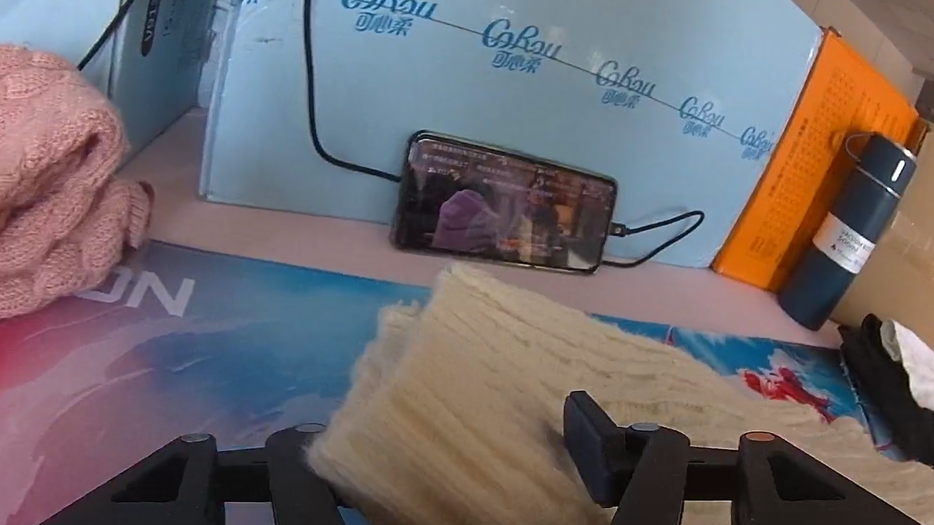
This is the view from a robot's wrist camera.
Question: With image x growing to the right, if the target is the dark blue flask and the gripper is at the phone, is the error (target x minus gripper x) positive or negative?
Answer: positive

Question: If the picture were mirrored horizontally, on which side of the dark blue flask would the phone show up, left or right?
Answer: right

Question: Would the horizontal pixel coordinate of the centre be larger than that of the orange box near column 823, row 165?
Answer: no

